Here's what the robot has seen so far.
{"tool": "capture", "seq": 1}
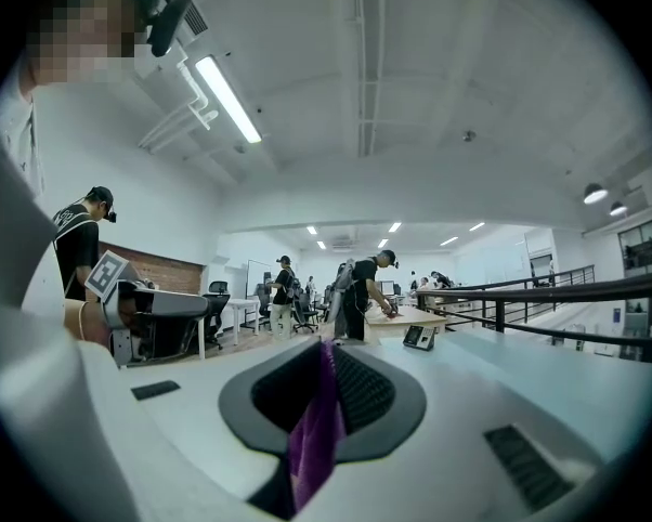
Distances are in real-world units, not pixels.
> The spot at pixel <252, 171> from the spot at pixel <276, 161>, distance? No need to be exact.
My estimate is 2 ft.
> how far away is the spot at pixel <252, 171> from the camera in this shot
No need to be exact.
It's roughly 10 ft from the lens.
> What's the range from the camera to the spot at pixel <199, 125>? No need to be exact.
I'd estimate 4 ft.
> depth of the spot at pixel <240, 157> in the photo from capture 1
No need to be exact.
Depth: 8 ft.
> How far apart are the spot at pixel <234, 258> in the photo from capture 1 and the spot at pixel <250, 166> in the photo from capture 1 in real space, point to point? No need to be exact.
Looks like 7 ft.
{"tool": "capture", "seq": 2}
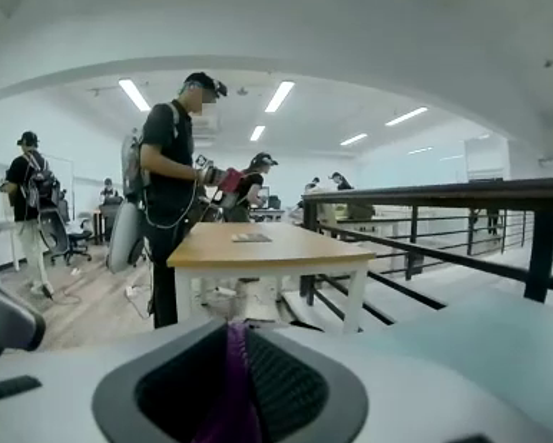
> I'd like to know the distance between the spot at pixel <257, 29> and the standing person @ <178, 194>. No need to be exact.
approx 5 ft
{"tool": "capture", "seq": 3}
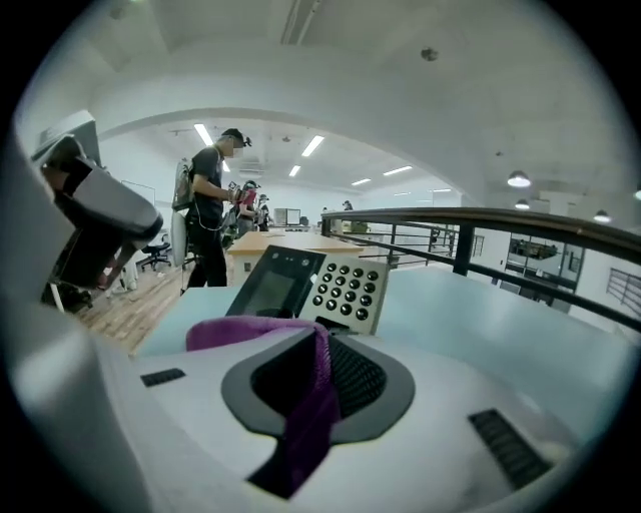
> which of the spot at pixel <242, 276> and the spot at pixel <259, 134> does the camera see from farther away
The spot at pixel <259, 134> is further.
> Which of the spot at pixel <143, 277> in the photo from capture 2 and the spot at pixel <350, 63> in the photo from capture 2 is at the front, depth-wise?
The spot at pixel <350, 63> in the photo from capture 2 is in front.
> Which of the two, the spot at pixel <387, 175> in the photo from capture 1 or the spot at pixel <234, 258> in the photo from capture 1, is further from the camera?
the spot at pixel <234, 258> in the photo from capture 1
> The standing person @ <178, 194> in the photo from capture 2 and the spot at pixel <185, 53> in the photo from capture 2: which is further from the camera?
Probably the spot at pixel <185, 53> in the photo from capture 2.
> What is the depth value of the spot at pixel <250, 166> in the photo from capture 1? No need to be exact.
It's roughly 9 ft from the lens.
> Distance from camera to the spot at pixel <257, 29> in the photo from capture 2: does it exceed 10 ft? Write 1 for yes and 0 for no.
0
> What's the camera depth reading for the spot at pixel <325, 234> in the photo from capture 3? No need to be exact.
Approximately 6 ft.
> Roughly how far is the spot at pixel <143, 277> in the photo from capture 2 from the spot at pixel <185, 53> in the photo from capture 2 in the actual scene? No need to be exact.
~8 ft
